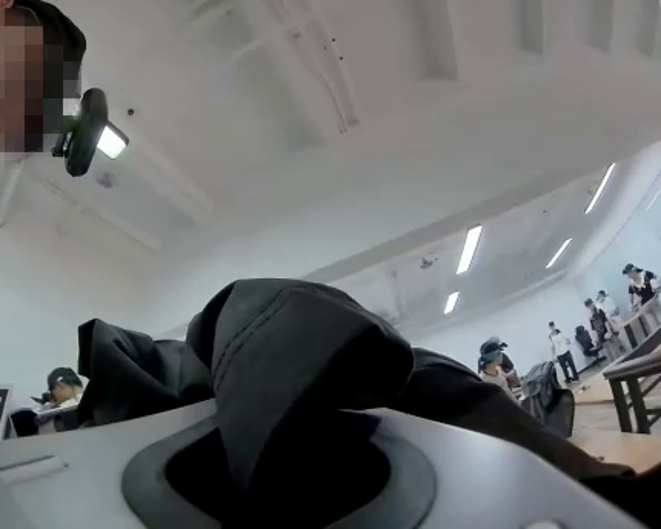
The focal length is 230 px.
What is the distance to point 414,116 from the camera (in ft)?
6.34

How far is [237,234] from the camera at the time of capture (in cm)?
199.7

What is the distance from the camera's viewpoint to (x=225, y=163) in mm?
2078

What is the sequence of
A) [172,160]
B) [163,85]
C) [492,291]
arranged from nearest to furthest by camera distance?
[163,85], [172,160], [492,291]

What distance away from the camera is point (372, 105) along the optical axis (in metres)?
2.15

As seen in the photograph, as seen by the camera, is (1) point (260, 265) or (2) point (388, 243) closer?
(2) point (388, 243)

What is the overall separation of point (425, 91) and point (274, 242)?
2109mm

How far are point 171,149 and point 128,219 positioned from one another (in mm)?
984

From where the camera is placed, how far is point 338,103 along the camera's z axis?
6.096 ft

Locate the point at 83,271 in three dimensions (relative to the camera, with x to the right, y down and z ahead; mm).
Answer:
(-2649, 37, 1668)

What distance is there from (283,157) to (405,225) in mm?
1468

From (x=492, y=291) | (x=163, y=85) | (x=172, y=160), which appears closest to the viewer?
(x=163, y=85)

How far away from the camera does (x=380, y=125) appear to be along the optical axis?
200.7 centimetres

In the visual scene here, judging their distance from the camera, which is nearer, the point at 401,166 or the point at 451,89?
the point at 401,166

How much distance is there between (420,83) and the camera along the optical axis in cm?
209.2

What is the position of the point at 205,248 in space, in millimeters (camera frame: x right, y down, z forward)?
(-1231, -173, 2087)

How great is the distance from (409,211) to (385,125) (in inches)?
39.97

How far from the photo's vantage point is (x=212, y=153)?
193.7 centimetres

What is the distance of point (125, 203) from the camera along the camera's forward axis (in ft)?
5.98

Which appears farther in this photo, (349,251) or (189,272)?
(189,272)

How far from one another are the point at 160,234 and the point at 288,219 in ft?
5.68

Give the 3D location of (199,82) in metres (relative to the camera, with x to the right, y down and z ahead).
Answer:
(-0.973, -1.501, 1.417)

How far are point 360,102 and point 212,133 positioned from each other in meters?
1.43
